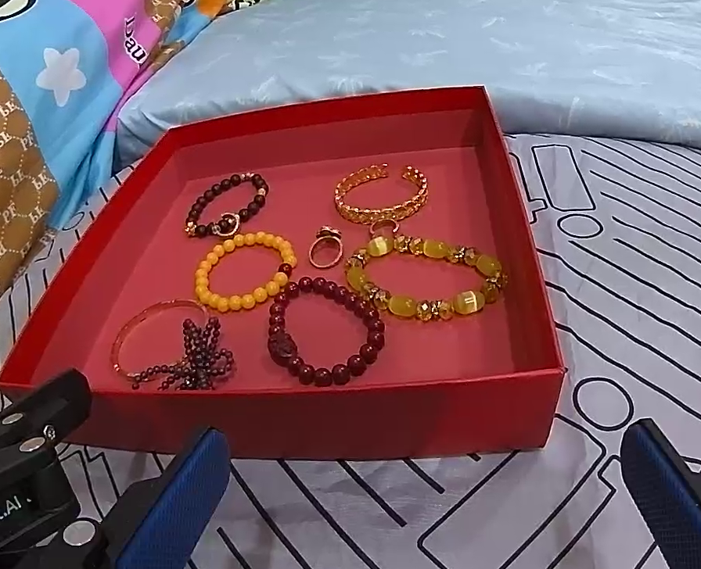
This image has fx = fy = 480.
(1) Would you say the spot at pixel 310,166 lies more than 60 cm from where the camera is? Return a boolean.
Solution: false
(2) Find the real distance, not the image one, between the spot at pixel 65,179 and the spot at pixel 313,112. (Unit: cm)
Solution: 26 cm
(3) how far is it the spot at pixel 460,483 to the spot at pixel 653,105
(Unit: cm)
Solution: 31 cm
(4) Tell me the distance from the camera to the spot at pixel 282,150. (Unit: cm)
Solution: 35 cm
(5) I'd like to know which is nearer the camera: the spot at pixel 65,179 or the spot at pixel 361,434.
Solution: the spot at pixel 361,434
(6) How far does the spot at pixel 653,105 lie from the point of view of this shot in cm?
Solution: 30 cm
